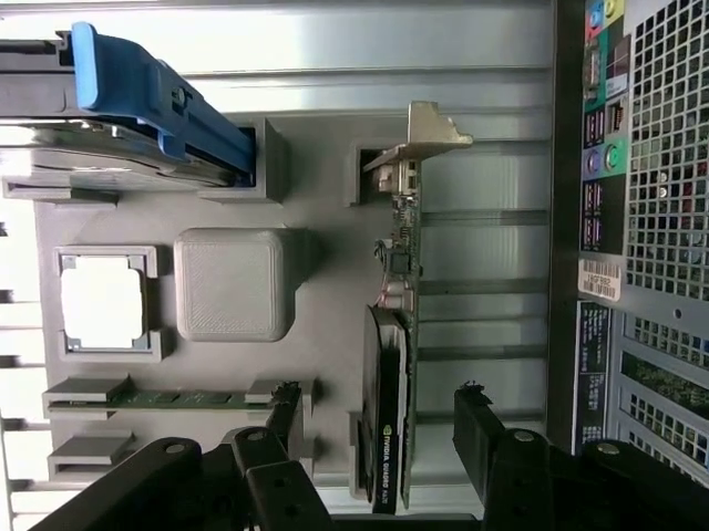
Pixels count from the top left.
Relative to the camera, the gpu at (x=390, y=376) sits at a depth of 7.0 in.
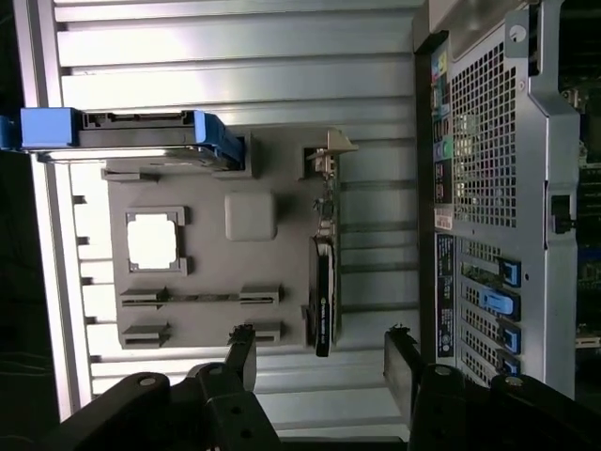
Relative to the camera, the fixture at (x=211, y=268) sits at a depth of 13.9 in.
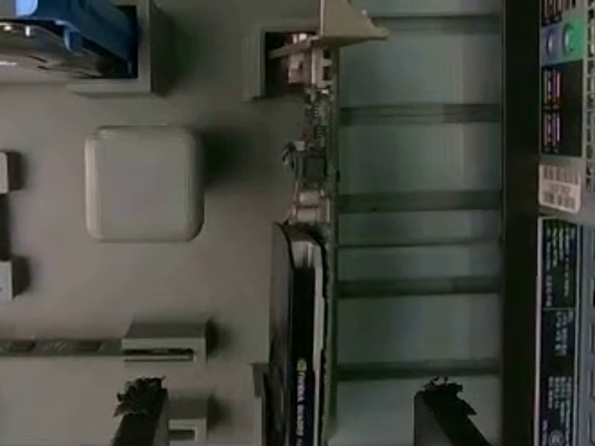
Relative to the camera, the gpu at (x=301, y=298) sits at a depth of 9.7 in.
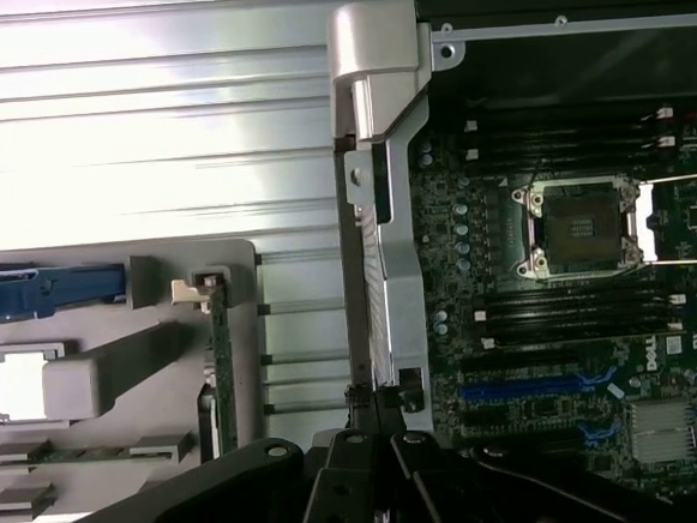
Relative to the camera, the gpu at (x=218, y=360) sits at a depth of 11.7 in.
